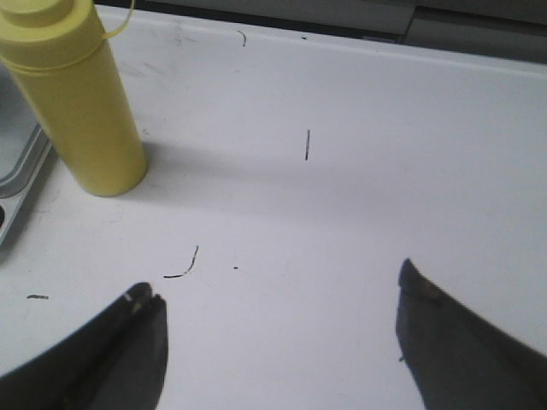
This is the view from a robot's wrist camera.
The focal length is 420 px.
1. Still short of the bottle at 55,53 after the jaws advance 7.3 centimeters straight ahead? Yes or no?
yes
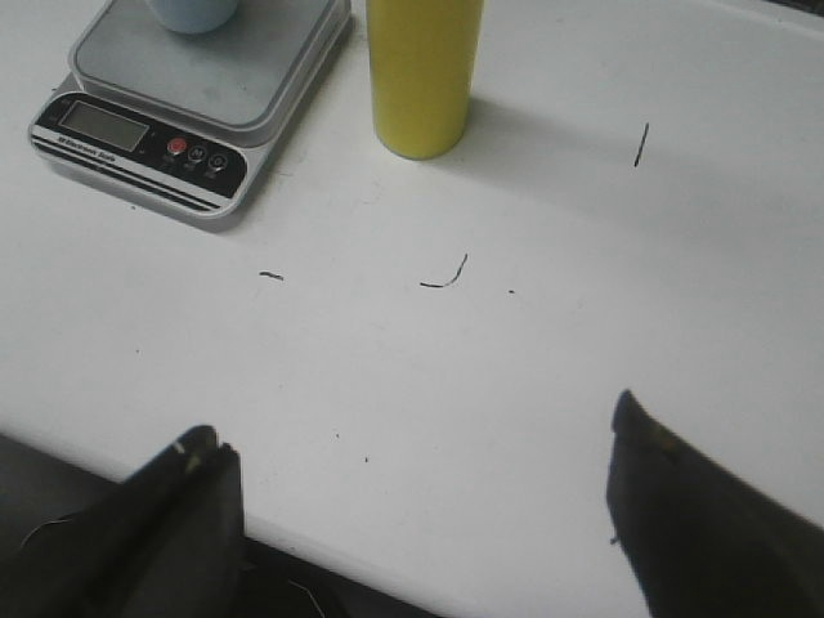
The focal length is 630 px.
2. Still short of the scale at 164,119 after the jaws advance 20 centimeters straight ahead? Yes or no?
yes
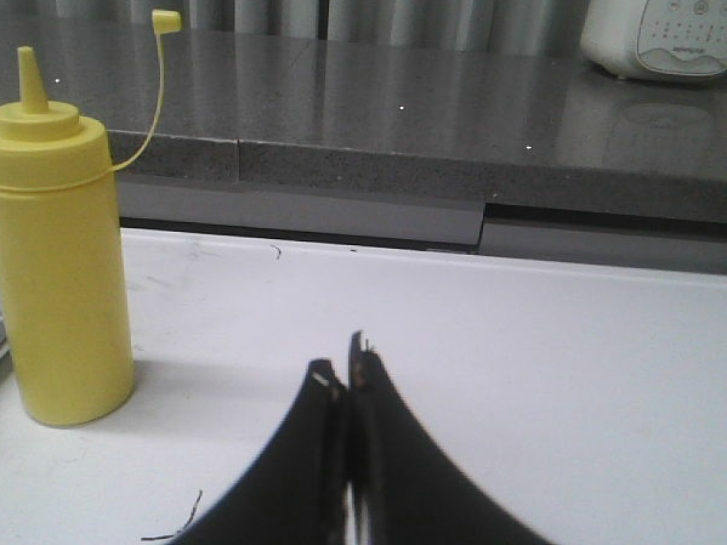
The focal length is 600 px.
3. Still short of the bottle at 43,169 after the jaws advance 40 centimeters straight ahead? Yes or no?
no
